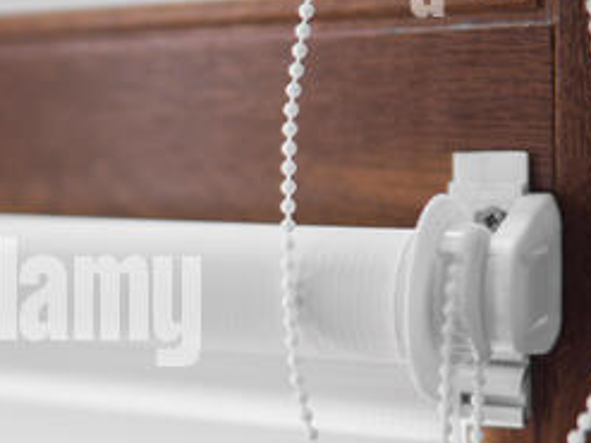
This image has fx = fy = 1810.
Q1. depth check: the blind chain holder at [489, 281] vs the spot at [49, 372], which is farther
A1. spot at [49, 372]

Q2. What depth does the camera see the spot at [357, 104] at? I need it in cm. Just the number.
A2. 43.6

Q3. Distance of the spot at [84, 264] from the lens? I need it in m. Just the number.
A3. 0.443

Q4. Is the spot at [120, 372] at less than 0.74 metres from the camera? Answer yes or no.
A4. yes

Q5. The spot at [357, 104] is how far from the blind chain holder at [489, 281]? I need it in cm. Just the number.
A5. 7.0

